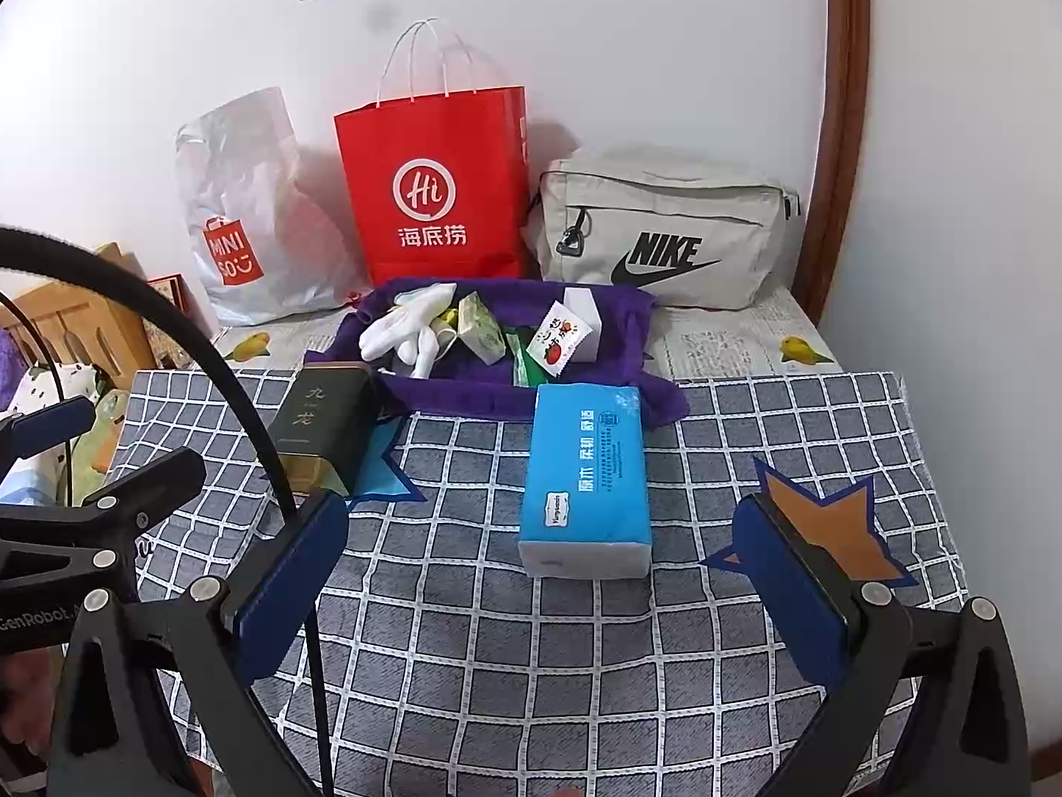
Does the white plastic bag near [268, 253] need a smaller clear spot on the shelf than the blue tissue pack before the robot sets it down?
no
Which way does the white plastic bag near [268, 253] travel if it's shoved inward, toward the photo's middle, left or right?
right
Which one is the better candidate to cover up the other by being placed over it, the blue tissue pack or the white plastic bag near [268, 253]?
the white plastic bag
